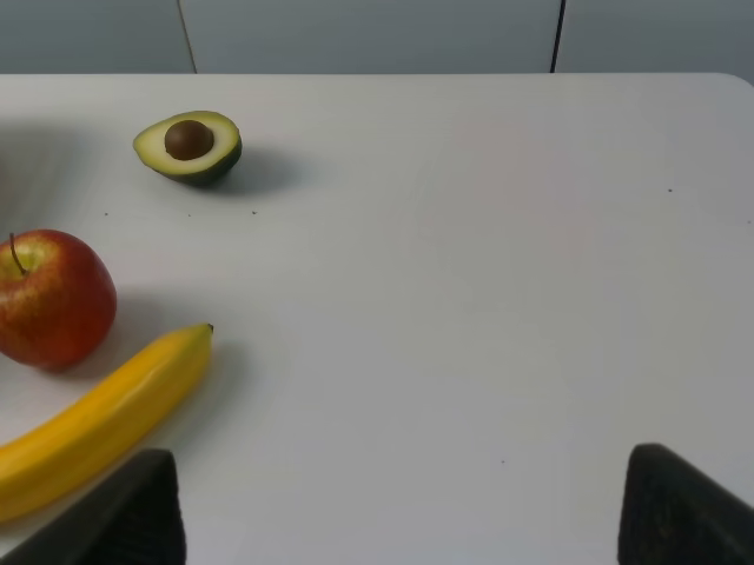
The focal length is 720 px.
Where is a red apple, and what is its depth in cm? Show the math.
Pixel: (52, 298)
Endpoints: (58, 231), (58, 370)
Apparent size = 370 - 231 = 139 px
Actual size ~ 8.5 cm
Depth = focal length * actual size / apparent size = 720 * 8.5 / 139 = 44.0 cm
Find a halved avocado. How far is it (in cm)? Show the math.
Pixel: (189, 145)
Endpoints: (151, 167), (237, 129)
Apparent size = sqrt((237 - 151)**2 + (167 - 129)**2) = 94 px
Actual size ~ 7.2 cm
Depth = focal length * actual size / apparent size = 720 * 7.2 / 94 = 55.1 cm
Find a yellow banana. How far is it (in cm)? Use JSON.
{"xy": [100, 417], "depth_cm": 39.4}
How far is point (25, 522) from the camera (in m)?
0.386
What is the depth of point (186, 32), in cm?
87.7
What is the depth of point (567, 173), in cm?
57.3
